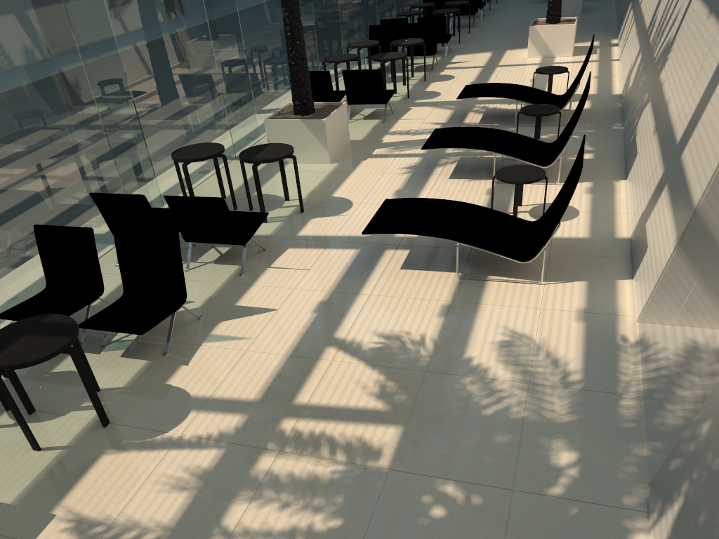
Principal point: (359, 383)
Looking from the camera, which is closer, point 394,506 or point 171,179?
point 394,506

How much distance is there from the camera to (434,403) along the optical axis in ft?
15.4

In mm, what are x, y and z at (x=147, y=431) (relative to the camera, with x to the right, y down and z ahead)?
(-1626, 373, 4701)

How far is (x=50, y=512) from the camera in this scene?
13.5 feet

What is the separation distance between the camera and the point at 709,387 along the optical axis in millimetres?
4558

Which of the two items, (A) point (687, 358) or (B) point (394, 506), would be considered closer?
(B) point (394, 506)

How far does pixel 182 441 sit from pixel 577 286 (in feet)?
12.8

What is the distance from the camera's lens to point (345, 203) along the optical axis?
26.4 feet

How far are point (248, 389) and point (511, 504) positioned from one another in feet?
7.61

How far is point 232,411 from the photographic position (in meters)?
4.81

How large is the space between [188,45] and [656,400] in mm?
7726

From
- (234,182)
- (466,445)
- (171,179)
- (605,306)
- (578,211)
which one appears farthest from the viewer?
(234,182)

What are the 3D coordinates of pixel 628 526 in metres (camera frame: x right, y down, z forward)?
(1.60, 0.85, 3.63)

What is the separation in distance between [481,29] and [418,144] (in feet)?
34.7

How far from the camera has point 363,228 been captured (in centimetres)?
737

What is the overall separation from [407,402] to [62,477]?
101 inches

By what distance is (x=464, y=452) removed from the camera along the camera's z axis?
4.24 meters

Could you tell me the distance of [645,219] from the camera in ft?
20.1

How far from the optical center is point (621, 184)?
7.76 m

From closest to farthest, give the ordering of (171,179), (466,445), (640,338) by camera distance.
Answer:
(466,445), (640,338), (171,179)

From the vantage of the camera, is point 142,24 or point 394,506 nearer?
point 394,506

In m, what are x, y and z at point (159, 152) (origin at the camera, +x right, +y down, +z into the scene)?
(-2.67, -3.07, 8.15)

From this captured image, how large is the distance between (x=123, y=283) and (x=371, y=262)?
254 cm
